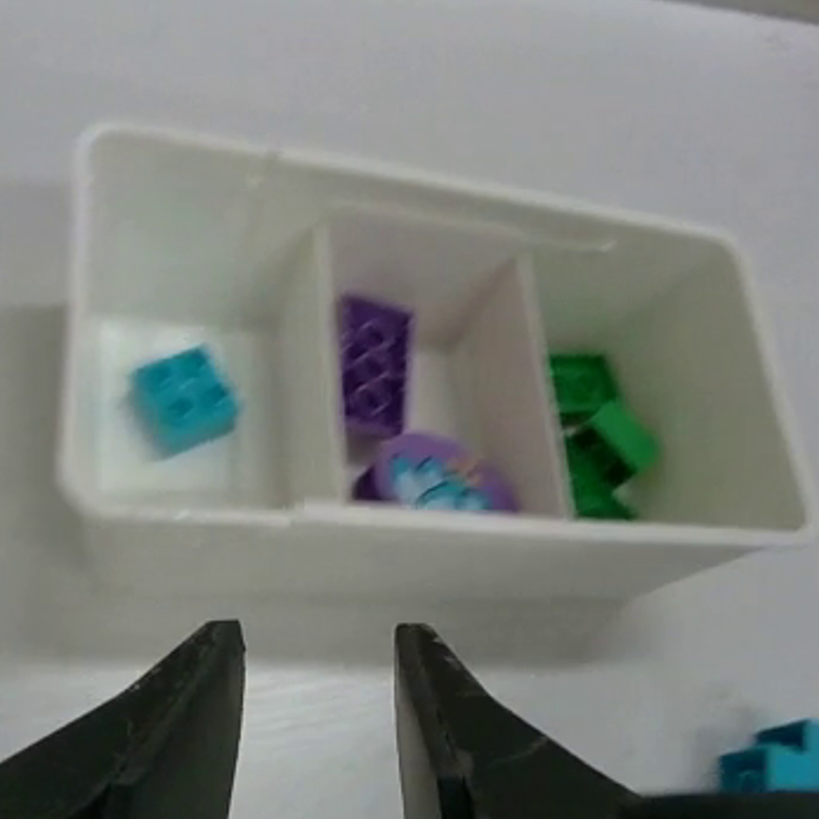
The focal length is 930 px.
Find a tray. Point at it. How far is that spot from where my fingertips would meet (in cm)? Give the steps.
Where the fingertips would meet: pixel (329, 642), depth ≈ 14.9 cm
Tray: pixel (433, 553), depth ≈ 31.3 cm
Ahead = object depth - fingertip depth = 31.3 - 14.9 = 16.4 cm
Right of the fingertips ≈ 2.9 cm
Down from the fingertips ≈ -1.2 cm
Distance = √(ahead² + right² + down²) = √(16.4² + 2.9² + (-1.2)²) = 16.7 cm
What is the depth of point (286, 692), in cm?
34.8
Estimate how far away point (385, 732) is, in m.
0.355
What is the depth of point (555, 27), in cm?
55.6
